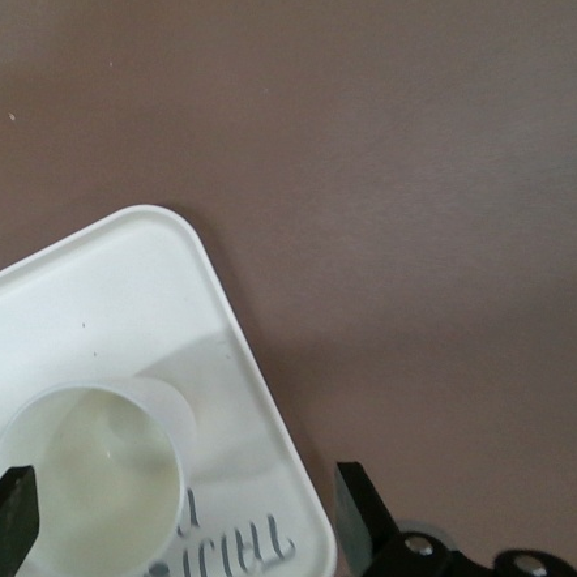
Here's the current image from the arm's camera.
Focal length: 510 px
<question>How far does the arm still need to advance before the fingertips are even with the cup at 107,444 (cm)? Answer in a sentence.</question>
<answer>For the fingertips to be even with the cup at 107,444, the arm must advance 10.7 cm.</answer>
<question>Which way to the cup at 107,444 from the tool tip, left or right? Answer in a sentence.</question>
<answer>Relative to the end effector, the cup at 107,444 falls on the left.</answer>
